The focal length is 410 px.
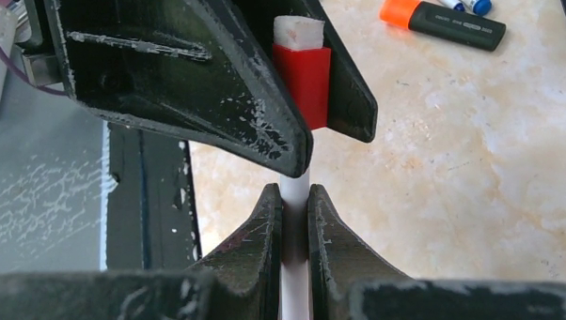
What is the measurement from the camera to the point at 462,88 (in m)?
0.302

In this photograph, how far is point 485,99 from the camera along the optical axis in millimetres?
289

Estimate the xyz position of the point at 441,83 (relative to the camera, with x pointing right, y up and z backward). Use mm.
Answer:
(127, 62, -313)

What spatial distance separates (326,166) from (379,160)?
0.154ft

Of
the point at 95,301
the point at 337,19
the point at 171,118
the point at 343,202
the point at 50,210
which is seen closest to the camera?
the point at 95,301

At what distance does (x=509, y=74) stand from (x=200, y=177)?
29.7 centimetres

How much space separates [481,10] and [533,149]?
0.396ft

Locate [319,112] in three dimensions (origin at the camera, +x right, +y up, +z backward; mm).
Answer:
(10, 14, -113)

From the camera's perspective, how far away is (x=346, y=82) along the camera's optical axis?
0.365ft

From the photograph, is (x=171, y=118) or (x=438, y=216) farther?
(x=438, y=216)

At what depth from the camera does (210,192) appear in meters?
0.408

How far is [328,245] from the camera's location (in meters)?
0.090

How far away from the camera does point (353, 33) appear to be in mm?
379

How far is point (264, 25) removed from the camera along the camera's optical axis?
0.125m

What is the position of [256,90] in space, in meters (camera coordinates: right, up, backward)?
(-0.006, 0.016, -0.094)

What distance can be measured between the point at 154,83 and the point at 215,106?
0.028 m

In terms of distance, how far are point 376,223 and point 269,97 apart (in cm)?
23.3

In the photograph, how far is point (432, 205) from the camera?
0.285 metres

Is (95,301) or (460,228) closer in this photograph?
(95,301)

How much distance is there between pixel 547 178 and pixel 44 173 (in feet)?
1.965

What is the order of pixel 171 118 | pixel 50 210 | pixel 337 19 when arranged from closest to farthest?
pixel 171 118 < pixel 337 19 < pixel 50 210

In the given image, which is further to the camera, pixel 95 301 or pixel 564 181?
pixel 564 181

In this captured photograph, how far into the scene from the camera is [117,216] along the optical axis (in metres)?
0.464
